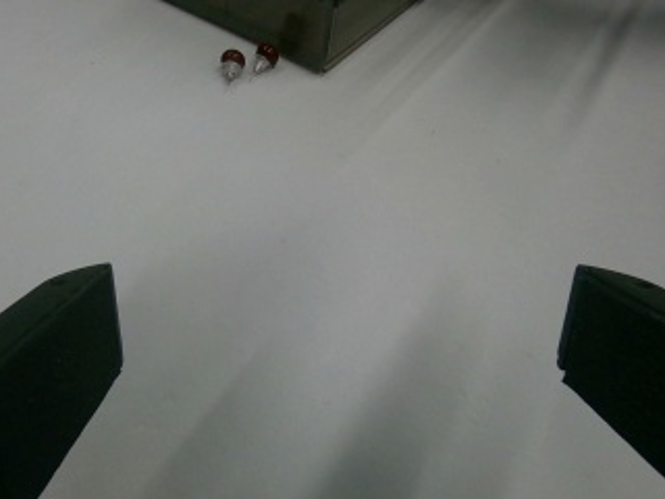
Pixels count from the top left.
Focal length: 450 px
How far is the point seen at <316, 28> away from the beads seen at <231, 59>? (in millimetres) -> 41
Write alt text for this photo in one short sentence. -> Two dark gripper jaws frame a mostly bare pale surface, with a few small items near the top edge.
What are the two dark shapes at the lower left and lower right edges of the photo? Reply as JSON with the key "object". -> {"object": "gripper jaws"}
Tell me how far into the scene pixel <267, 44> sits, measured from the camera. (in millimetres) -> 212
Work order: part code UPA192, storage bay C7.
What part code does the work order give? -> The part code on the work order is UPA192.
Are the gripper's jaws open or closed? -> Open, wide apart
